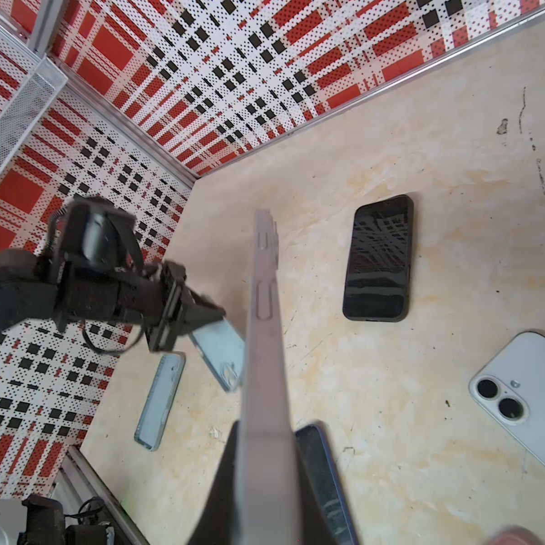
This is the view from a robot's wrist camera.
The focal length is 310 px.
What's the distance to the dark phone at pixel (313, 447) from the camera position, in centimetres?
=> 32.0
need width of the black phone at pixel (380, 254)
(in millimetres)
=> 73
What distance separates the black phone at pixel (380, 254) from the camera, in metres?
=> 0.364
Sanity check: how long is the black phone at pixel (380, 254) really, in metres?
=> 0.147
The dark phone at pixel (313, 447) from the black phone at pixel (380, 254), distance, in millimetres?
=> 214
